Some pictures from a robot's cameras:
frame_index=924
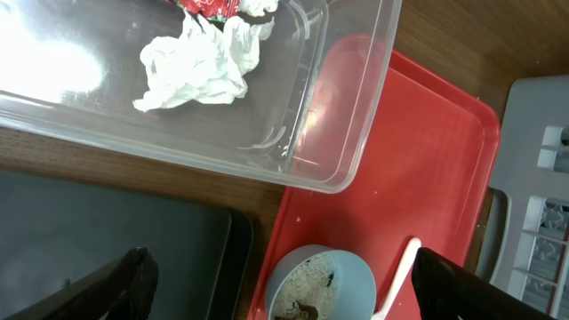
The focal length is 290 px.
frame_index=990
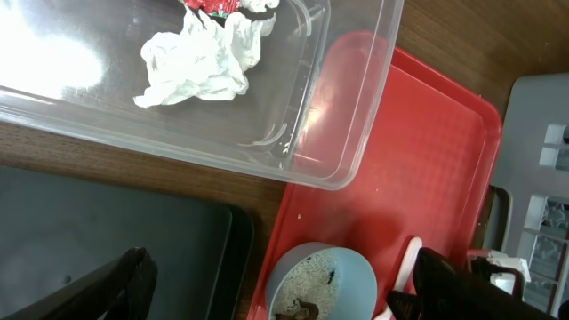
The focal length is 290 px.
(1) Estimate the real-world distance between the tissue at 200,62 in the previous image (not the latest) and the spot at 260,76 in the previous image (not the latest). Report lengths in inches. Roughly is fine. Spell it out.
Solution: Three inches
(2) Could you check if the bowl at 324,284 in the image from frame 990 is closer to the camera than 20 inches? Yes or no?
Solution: Yes
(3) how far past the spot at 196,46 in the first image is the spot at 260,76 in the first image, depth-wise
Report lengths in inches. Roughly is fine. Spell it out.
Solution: Two inches
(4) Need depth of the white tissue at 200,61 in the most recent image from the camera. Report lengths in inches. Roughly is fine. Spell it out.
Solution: Eight inches
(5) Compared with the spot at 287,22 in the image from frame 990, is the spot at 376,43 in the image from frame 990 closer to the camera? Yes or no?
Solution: Yes
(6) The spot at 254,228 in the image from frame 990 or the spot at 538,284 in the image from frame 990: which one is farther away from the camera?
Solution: The spot at 538,284 in the image from frame 990
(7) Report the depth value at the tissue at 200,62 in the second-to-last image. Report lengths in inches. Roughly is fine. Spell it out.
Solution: Eight inches
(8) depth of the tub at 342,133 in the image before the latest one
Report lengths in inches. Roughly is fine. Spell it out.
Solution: Eight inches
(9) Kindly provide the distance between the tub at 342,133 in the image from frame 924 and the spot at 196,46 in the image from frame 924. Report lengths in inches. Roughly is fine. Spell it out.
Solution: Five inches
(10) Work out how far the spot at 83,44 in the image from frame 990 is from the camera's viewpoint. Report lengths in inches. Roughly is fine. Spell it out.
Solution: Nine inches
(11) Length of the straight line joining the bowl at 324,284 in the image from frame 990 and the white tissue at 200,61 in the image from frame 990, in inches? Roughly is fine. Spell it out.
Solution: Ten inches
